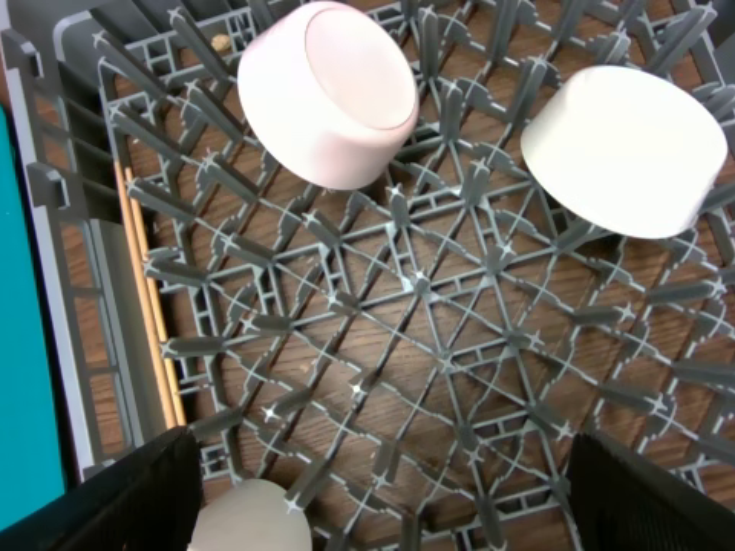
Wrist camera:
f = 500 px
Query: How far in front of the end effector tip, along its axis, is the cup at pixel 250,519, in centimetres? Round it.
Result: 13
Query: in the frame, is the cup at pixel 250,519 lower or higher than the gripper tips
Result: Lower.
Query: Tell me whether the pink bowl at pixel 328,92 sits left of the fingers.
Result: Yep.
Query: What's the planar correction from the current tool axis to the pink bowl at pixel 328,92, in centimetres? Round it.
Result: 3 to the left; 5 up
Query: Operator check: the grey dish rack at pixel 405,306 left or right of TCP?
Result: right
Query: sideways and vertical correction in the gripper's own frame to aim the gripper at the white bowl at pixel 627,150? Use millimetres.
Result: 131 to the right; 20 up
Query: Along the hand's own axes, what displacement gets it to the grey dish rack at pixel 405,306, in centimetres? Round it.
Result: 1 to the right; 11 down; 26 forward
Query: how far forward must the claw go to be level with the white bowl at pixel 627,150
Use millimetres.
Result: 202
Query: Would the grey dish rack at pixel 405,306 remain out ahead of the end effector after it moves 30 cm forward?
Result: Nope.
